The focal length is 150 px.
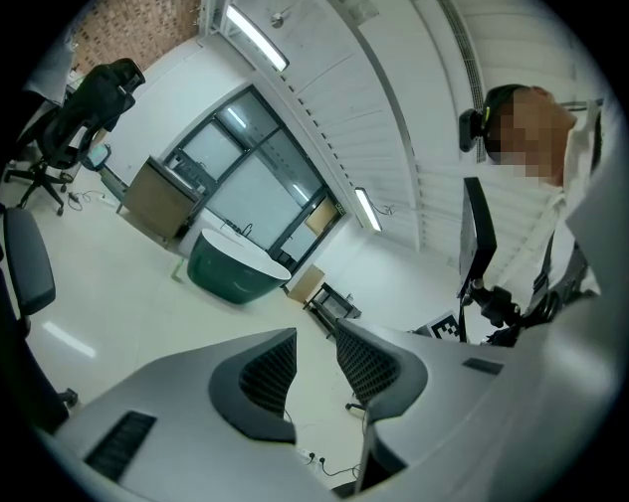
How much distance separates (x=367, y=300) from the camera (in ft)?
10.310

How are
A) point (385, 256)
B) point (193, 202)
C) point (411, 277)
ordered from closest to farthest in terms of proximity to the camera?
1. point (193, 202)
2. point (411, 277)
3. point (385, 256)

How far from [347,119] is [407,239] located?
2.654 m

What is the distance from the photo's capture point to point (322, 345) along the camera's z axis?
2.362 meters

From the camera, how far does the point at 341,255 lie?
154.94 inches

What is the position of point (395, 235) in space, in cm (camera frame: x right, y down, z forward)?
(191.7, -37.6, 328.3)

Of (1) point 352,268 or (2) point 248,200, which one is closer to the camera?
(2) point 248,200

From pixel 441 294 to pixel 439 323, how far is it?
3.221 metres

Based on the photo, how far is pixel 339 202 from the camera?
357.1 cm

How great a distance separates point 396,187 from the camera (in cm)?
226.1

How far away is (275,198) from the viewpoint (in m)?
2.800

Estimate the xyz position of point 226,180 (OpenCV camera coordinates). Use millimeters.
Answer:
(-1490, -1190, 2197)

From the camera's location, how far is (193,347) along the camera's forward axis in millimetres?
780

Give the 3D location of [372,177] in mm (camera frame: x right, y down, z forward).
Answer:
(1063, -1352, 2482)

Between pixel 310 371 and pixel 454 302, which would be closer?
pixel 310 371

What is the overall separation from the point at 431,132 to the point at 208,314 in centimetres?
273.1

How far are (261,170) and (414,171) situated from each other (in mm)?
2472

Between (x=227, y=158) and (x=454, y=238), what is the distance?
4.166m

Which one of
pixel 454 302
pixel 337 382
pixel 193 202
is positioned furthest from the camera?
pixel 454 302

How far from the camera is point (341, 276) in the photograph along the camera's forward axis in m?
3.793

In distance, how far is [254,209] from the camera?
2.662 m

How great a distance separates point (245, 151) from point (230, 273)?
2043mm

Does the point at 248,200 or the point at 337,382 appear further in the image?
the point at 248,200
